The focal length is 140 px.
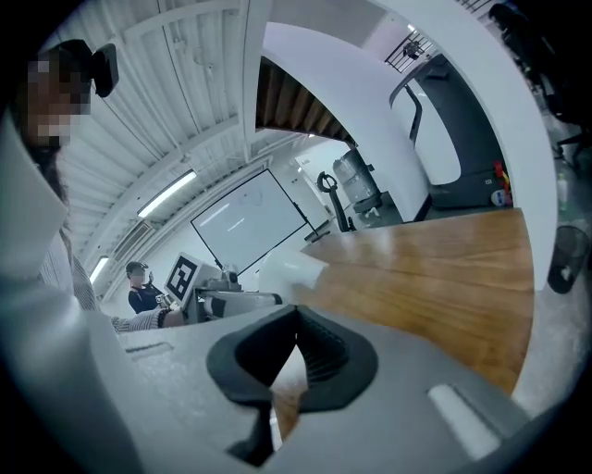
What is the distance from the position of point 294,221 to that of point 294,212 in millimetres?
127

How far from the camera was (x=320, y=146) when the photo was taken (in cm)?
373.1

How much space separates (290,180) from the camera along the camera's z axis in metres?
3.587

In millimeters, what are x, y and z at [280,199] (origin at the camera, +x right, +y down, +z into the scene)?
(-226, -504, 1831)

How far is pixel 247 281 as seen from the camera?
2.947m

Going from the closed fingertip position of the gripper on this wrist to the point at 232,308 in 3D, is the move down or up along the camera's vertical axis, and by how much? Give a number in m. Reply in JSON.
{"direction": "down", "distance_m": 0.026}

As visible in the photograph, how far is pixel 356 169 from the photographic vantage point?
2.127 m

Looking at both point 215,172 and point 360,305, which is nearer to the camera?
point 360,305

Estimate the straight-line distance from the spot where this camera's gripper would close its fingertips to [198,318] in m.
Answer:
0.121

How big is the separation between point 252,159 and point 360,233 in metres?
3.103

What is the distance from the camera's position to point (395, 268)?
30.3cm

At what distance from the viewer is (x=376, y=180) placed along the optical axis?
1787mm

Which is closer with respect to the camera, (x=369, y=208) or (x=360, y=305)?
(x=360, y=305)

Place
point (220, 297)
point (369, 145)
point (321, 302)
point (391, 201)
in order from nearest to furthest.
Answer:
1. point (220, 297)
2. point (321, 302)
3. point (369, 145)
4. point (391, 201)

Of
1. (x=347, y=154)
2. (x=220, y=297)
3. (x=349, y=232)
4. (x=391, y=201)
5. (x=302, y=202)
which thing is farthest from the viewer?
(x=302, y=202)

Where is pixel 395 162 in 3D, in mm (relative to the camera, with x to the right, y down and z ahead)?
(835, -636, 966)

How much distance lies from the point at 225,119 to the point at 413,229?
2745mm

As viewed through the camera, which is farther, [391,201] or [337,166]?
[337,166]

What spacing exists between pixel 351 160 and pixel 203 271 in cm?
259.8

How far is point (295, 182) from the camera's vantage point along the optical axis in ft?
11.842

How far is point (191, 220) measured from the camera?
4.967ft

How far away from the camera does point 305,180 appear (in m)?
3.669

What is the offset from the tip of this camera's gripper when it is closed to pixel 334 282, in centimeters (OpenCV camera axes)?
(12.8, 9.8, 33.2)

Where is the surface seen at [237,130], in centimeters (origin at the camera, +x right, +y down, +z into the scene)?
(-108.7, -192.9, 204.3)

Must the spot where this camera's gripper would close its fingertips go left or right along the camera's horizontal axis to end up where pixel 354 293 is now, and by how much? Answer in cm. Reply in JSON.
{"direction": "right", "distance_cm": 15.4}

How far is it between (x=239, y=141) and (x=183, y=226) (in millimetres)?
2342

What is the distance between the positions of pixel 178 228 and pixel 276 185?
280.9 cm
